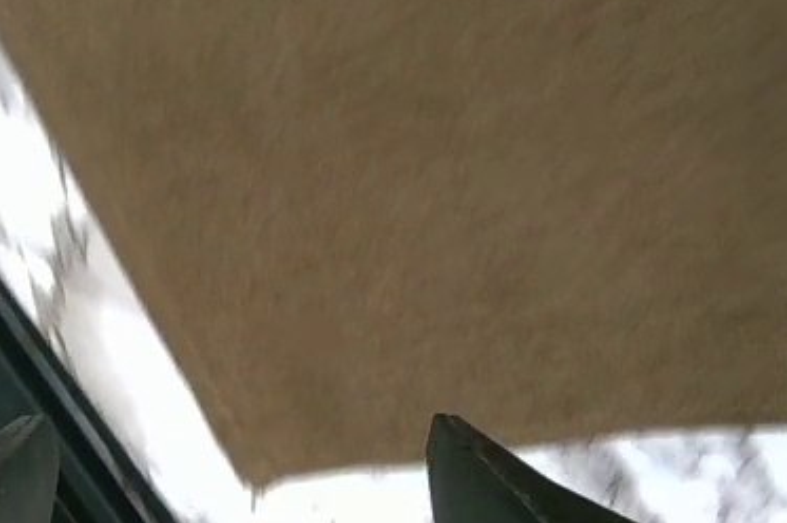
In this image, is the cloth at 437,91 less than 8 inches from the tips of the fingers? yes
